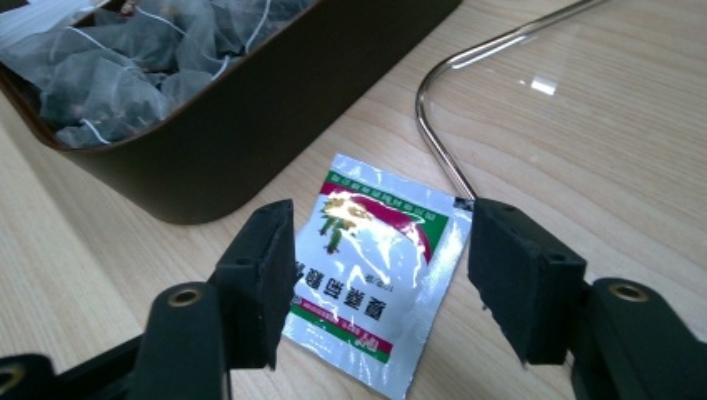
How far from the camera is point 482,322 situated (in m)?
0.135

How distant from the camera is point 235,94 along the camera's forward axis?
137mm

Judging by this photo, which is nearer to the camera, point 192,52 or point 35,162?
point 192,52

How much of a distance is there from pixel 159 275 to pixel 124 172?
2.24 inches

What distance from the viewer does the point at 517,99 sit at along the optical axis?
18.1 cm

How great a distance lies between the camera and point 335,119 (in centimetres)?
19.4

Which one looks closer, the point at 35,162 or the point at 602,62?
the point at 602,62

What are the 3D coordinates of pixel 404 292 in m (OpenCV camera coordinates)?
(0.020, 0.036, 0.141)

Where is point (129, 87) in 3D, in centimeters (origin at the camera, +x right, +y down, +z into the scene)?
(-9.2, -4.6, 14.8)

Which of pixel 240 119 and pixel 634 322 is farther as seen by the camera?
pixel 240 119

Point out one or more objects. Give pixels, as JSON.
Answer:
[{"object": "glass lid", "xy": [586, 100]}]

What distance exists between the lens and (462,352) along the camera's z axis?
132 millimetres

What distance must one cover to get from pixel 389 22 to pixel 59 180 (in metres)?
0.209

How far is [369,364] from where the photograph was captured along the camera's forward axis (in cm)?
13.3

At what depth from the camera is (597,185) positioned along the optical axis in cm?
15.3

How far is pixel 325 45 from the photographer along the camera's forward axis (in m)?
0.158

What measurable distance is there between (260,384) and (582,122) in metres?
0.181

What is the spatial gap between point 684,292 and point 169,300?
0.539 feet
